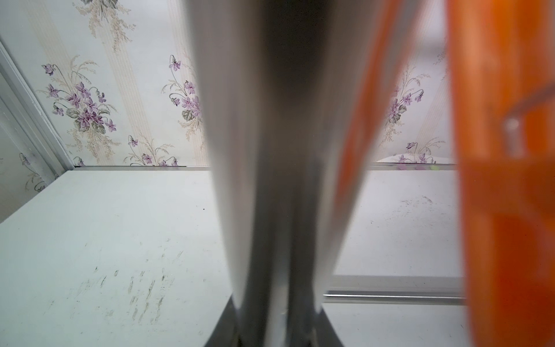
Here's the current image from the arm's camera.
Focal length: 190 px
**depth from camera for the spot at <132, 116>
A. 41.1 centimeters
B. 59.8 centimeters
C. 28.2 centimeters
D. 19.4 centimeters**
A

**Compare the spot at <180, 155> with the spot at <186, 68>: which one is closer to the camera?
A. the spot at <186, 68>
B. the spot at <180, 155>**
A

**What's the distance between the spot at <161, 71> and the spot at <50, 132>?
A. 52.5 centimeters
B. 26.6 centimeters**
B

